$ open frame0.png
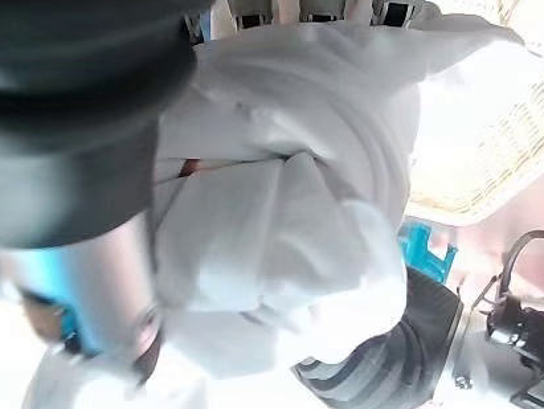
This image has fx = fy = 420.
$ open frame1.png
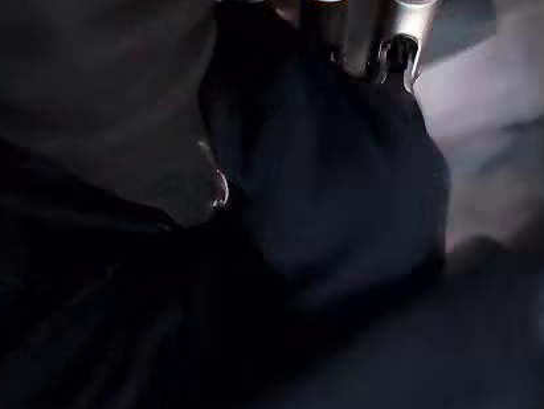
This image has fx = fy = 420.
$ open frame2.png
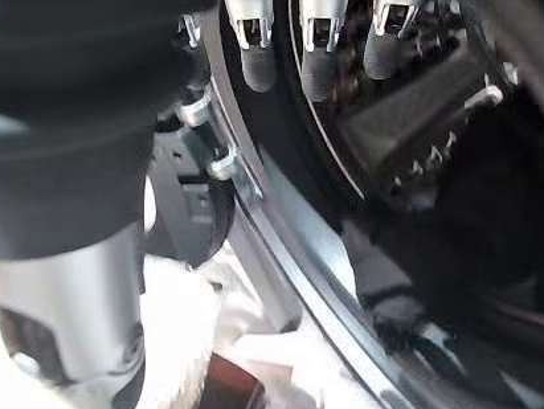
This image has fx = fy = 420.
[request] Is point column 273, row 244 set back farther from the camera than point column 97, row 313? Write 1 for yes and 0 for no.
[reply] 1
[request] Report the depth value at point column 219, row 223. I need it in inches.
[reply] approx. 15.3 inches
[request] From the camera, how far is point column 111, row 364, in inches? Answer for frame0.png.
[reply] approx. 4.2 inches
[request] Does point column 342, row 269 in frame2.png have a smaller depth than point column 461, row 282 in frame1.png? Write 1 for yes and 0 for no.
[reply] 0
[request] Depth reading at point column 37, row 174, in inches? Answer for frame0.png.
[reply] approx. 2.6 inches
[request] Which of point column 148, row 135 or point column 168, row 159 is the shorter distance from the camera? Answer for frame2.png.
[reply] point column 148, row 135
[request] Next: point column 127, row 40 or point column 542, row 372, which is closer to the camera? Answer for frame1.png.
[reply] point column 127, row 40
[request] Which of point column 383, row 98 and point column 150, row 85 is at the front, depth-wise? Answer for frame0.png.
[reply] point column 150, row 85
